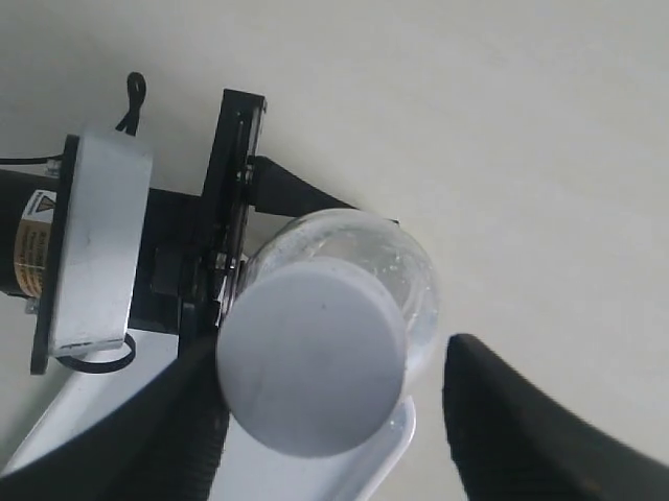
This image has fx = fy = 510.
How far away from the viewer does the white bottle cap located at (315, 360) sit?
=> I'd say 102 millimeters.
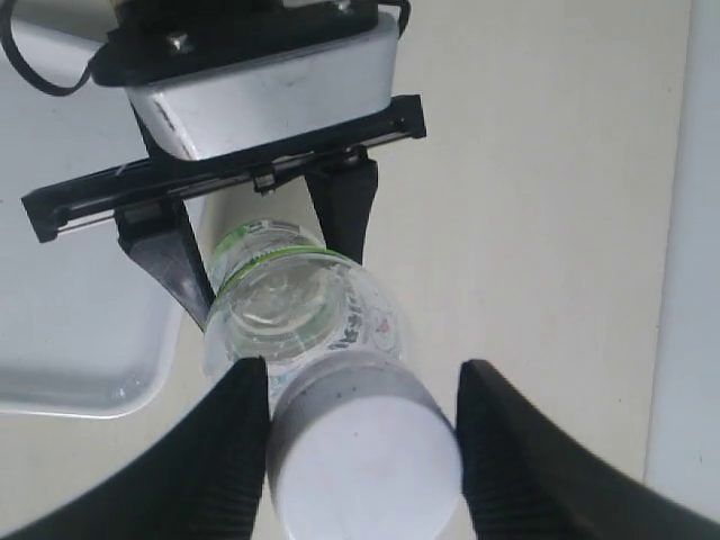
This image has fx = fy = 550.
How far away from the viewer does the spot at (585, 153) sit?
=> I'd say 416 millimeters.
